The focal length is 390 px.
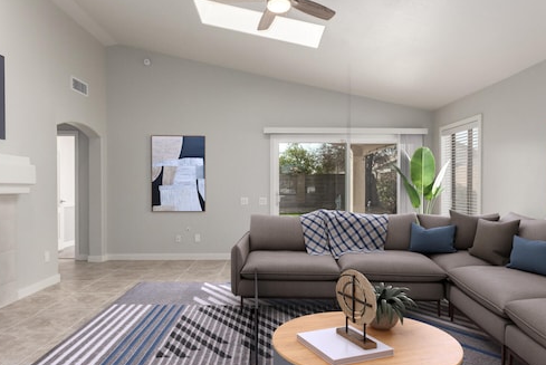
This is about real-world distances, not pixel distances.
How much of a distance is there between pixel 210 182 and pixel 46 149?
241 cm

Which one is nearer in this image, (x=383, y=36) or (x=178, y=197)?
(x=383, y=36)

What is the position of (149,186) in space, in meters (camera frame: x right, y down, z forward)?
(-2.01, 0.07, 6.21)

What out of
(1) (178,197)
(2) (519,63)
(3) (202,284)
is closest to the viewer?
(2) (519,63)

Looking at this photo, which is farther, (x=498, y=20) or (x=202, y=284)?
(x=202, y=284)

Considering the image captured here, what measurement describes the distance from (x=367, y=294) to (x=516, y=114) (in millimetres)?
3394

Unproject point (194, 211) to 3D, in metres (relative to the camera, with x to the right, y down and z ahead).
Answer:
(-1.27, 0.47, 6.22)

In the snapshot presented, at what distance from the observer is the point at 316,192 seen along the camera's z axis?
21.0ft

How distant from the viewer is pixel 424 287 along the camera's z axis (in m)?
3.49

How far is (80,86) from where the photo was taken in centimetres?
539

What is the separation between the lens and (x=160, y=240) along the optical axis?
622 cm

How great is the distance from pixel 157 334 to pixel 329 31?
11.3 ft

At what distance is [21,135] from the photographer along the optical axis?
13.4 feet

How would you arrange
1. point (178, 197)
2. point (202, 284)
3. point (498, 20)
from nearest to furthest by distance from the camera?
point (498, 20) < point (202, 284) < point (178, 197)

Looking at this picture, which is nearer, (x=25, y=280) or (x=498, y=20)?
(x=498, y=20)

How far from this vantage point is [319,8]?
3.17m

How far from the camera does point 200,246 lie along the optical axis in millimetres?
6241

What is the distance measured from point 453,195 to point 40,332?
5.35 meters

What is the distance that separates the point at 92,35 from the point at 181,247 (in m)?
3.48

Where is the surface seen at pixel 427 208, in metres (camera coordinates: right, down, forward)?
(2.41, 0.40, 6.05)

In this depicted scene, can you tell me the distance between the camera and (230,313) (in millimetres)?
3577

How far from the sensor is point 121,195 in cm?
619

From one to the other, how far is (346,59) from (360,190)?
229cm
